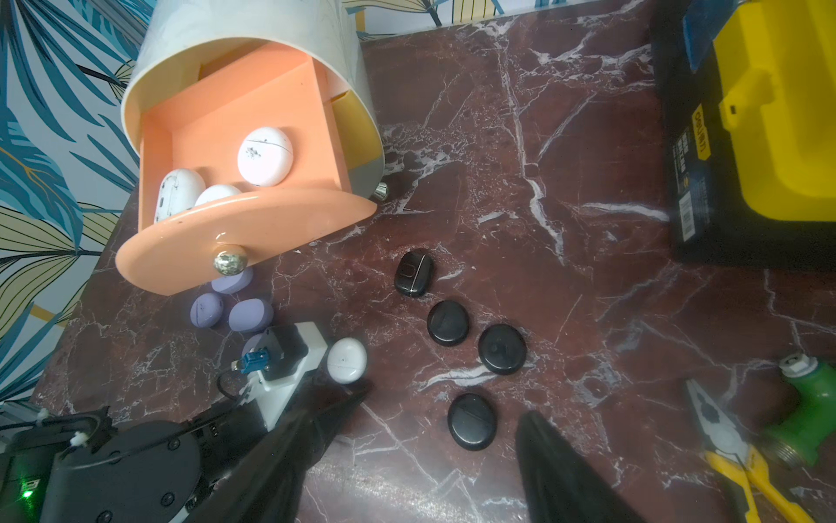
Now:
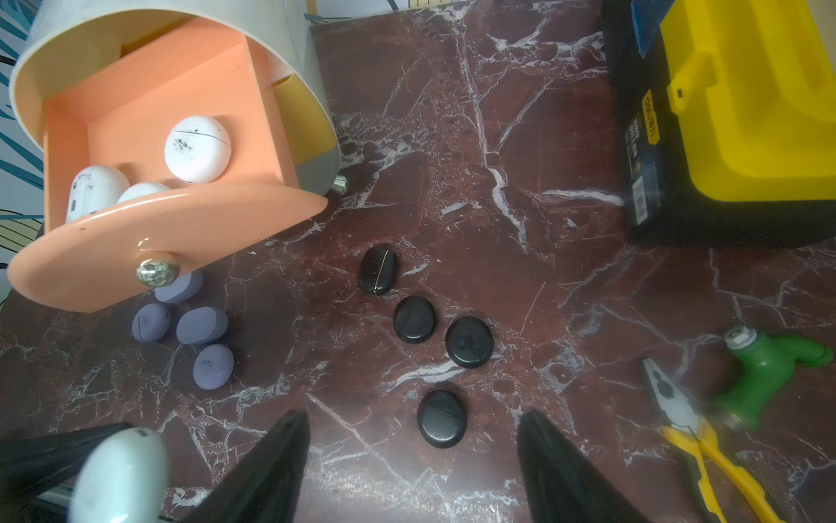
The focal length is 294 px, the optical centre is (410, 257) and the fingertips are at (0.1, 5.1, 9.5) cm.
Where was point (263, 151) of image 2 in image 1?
[322, 159]
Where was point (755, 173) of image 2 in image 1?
[814, 192]
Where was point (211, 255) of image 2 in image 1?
[273, 250]
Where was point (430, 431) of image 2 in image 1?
[460, 433]
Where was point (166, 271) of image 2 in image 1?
[238, 262]
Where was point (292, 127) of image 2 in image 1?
[345, 137]
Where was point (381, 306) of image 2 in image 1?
[416, 308]
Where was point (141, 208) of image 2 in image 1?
[227, 207]
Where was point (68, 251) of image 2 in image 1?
[166, 241]
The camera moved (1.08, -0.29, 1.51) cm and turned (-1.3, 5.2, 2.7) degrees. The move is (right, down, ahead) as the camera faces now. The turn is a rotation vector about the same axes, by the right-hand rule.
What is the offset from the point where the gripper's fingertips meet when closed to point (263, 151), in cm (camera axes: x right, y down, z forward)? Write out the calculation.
Match in image 1: (322, 159)
Lens distortion: small
Corrected for the turn = (322, 159) rotated by (1.3, -5.2, -2.7) degrees = (286, 153)
Parallax in x = 286 - 263 = 23 px
Pixels from centre = 286 - 410 = -124 px
Depth = (focal length · move right - pixels from centre · move ahead) / parallax = (294 · 1.08 - (-124) · 1.51) / 23 = (317.52 - (-187.24)) / 23 = 504.76 / 23 = 21.9 cm
Right of the camera ≈ -10.9 cm
Down from the camera ≈ -7.4 cm
Offset = (right, down, depth) - fingertips = (-10.9, -7.4, 21.9) - (0.1, 5.1, 9.5) = (-11.0, -12.5, 12.4) cm
Would closing now pinch that exact spot? no
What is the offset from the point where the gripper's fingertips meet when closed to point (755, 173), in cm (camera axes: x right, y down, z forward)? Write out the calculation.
Match in image 1: (814, 192)
Lens distortion: small
Corrected for the turn = (814, 192) rotated by (1.3, -5.2, -2.7) degrees = (744, 176)
Parallax in x = 744 - 755 = -11 px
Pixels from centre = 744 - 410 = 334 px
Depth = (focal length · move right - pixels from centre · move ahead) / parallax = (294 · 1.08 - 334 · 1.51) / (-11) = (317.52 - 504.34) / (-11) = -186.82 / (-11) = 17.0 cm
Right of the camera ≈ 20.0 cm
Down from the camera ≈ -4.5 cm
Offset = (right, down, depth) - fingertips = (20.0, -4.5, 17.0) - (0.1, 5.1, 9.5) = (19.9, -9.6, 7.5) cm
Would closing now pinch that exact spot? no
